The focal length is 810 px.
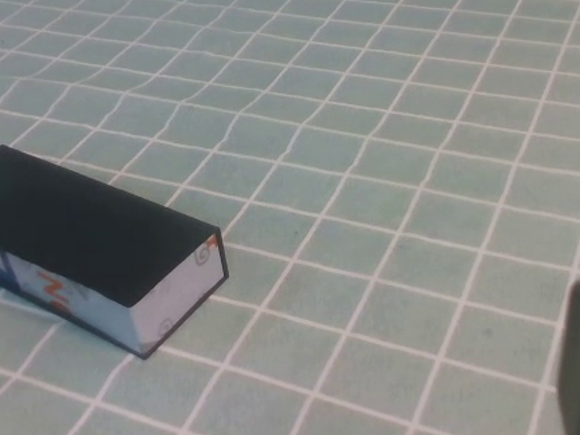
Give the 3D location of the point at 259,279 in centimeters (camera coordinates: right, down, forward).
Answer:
(-1.8, 3.6, 47.6)

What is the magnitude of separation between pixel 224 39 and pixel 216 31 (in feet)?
0.064

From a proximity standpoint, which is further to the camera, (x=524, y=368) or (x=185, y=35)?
(x=185, y=35)

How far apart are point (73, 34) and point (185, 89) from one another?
0.573ft

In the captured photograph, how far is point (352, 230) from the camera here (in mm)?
500

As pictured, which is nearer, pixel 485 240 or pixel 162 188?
pixel 485 240

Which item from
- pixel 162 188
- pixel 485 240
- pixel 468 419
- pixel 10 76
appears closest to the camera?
pixel 468 419

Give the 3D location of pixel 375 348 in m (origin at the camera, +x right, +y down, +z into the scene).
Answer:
(0.045, 0.068, 0.424)

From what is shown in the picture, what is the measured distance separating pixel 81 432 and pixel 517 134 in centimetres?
34.3

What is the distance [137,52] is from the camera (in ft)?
2.397

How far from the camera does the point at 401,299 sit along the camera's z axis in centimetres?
44.9

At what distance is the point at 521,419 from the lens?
0.379 metres

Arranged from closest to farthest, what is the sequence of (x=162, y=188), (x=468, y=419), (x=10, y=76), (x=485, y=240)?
1. (x=468, y=419)
2. (x=485, y=240)
3. (x=162, y=188)
4. (x=10, y=76)

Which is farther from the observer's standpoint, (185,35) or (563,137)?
(185,35)

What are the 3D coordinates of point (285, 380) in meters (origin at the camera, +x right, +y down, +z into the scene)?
(-0.002, 0.083, 0.415)

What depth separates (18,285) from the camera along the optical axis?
47.5 centimetres

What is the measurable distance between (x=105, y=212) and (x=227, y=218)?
8.7 centimetres

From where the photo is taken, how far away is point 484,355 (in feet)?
1.349

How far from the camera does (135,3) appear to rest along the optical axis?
816 millimetres

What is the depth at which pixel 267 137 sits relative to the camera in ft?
1.957

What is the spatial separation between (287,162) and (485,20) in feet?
0.834

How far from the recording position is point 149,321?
425 mm

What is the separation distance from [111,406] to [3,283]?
11.8 cm
